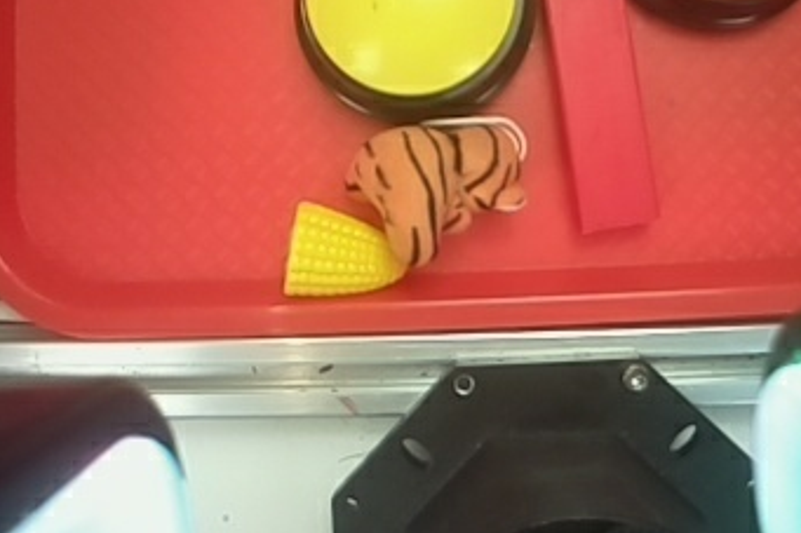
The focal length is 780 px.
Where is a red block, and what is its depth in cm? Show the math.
Position in the image: (600, 102)
Opposite edges: (559, 109), (640, 97)
Span in the image = √((640 − 559)² + (109 − 97)²) = 82 px
True span ≈ 3.0 cm
Depth = focal length × true span / span in the image = 780 × 3.0 / 82 = 28.5 cm
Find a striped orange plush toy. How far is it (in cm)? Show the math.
Position in the image: (435, 179)
Opposite edges: (414, 125), (471, 219)
Span in the image = √((471 − 414)² + (219 − 125)²) = 110 px
True span ≈ 3.7 cm
Depth = focal length × true span / span in the image = 780 × 3.7 / 110 = 26.2 cm
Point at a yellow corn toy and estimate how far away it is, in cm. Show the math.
Position in the image: (334, 252)
Opposite edges: (344, 214), (344, 294)
Span in the image = 294 − 214 = 80 px
True span ≈ 2.8 cm
Depth = focal length × true span / span in the image = 780 × 2.8 / 80 = 27.3 cm
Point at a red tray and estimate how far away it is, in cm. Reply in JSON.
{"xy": [128, 212], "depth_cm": 28.7}
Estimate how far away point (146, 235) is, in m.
0.286
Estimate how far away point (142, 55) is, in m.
0.290
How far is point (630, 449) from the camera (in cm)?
26.0
